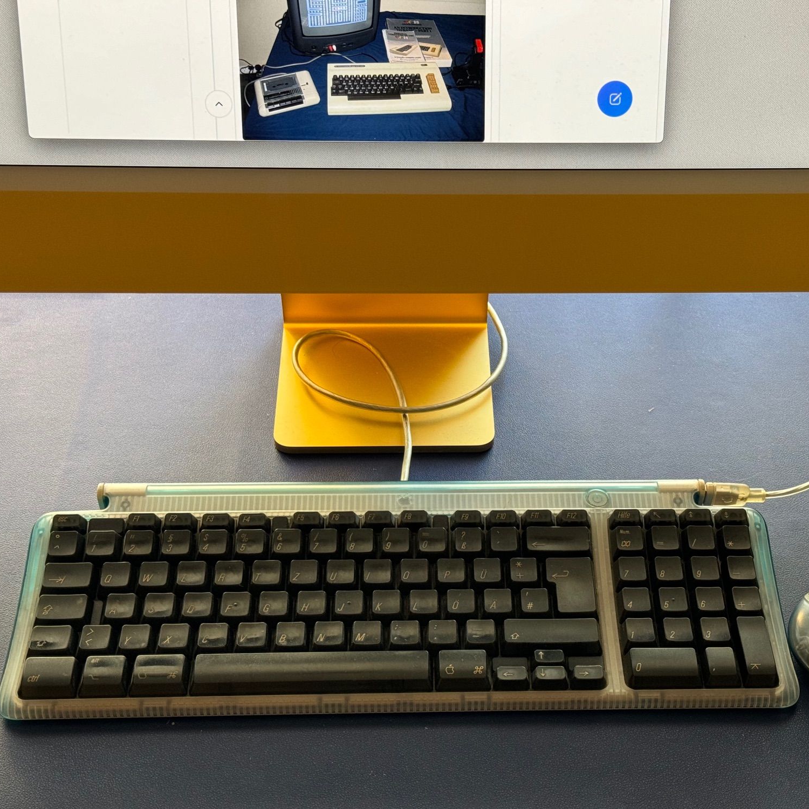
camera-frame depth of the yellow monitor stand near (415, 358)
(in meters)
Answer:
0.955 meters.
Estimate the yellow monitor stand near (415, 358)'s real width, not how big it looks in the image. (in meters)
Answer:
0.129 meters.
